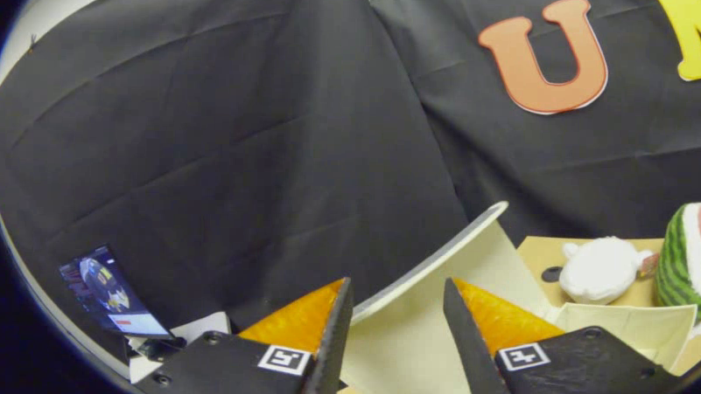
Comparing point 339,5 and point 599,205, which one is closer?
point 599,205

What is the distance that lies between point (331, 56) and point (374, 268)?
2.491ft

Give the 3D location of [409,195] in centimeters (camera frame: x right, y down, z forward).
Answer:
(18.0, -0.5, 86.4)

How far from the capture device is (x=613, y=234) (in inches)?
20.43

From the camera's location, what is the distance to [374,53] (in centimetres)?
78.8

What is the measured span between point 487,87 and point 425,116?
253 mm

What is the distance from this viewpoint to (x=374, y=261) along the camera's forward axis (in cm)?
86.2

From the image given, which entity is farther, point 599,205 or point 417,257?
point 417,257

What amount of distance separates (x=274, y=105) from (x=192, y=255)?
1.853ft

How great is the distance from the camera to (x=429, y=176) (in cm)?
87.1

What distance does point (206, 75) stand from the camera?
65.6 cm

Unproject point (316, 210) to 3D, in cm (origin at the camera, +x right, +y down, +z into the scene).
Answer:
(-9.9, 4.5, 80.7)

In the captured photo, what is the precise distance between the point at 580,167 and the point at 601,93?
0.232 metres

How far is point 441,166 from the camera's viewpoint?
87.9 cm

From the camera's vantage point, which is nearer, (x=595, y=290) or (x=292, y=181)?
(x=595, y=290)

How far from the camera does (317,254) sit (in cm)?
82.3

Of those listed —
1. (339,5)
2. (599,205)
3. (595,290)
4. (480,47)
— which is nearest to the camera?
(595,290)

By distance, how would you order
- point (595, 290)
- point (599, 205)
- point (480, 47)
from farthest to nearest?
1. point (480, 47)
2. point (599, 205)
3. point (595, 290)

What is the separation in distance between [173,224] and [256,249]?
10.59 inches

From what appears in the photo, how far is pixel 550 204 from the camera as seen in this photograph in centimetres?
66.6

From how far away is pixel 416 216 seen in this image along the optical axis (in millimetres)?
877

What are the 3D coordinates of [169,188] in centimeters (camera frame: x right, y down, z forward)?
(-52.3, -0.2, 68.1)

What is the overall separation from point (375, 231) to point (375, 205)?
0.305 ft
